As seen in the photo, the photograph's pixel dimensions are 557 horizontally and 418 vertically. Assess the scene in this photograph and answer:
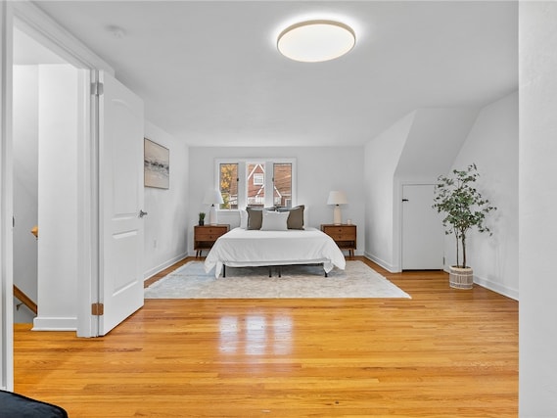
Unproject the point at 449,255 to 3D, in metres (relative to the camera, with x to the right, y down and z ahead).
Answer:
(2.62, 0.72, 4.84)

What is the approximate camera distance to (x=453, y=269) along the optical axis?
3.98 metres

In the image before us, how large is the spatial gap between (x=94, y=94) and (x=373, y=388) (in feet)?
9.34

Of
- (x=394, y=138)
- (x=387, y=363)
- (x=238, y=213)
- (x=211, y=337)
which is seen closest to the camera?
(x=387, y=363)

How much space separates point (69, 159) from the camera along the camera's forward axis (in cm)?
260

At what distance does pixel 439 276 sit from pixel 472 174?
1502mm

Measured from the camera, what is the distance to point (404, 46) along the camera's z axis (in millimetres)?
2375

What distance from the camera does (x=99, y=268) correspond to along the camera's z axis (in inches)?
98.0

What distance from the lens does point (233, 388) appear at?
5.81 ft

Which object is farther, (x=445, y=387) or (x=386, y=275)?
(x=386, y=275)

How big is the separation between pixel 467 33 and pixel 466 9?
0.32 m

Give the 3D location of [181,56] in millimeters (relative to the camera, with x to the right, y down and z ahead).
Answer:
(-777, -1224, 2513)

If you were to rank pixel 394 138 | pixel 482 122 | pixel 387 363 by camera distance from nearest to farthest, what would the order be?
1. pixel 387 363
2. pixel 482 122
3. pixel 394 138

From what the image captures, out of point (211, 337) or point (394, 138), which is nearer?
point (211, 337)

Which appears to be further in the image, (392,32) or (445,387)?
(392,32)

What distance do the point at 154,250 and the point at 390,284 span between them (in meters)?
3.37

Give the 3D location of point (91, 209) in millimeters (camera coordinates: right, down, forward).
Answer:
(-1476, 8, 2469)

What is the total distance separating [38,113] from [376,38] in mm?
2794

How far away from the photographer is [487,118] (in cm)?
388

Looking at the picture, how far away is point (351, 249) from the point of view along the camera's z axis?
602 cm

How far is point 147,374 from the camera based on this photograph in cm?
191

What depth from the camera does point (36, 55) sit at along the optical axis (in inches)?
93.1

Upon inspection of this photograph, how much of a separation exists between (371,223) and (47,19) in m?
5.31
